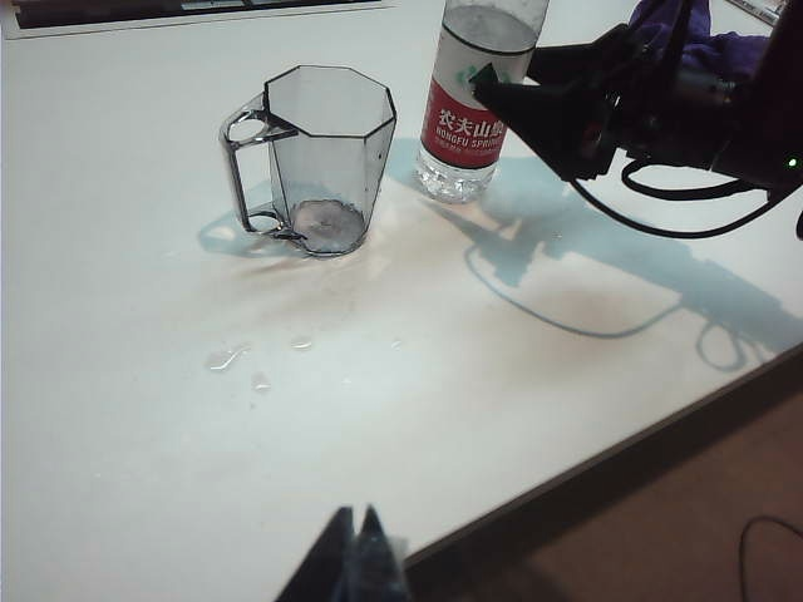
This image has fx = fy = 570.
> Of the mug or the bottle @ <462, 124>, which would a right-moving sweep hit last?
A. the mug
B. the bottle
B
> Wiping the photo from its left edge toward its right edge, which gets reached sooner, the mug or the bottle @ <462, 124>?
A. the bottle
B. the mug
B
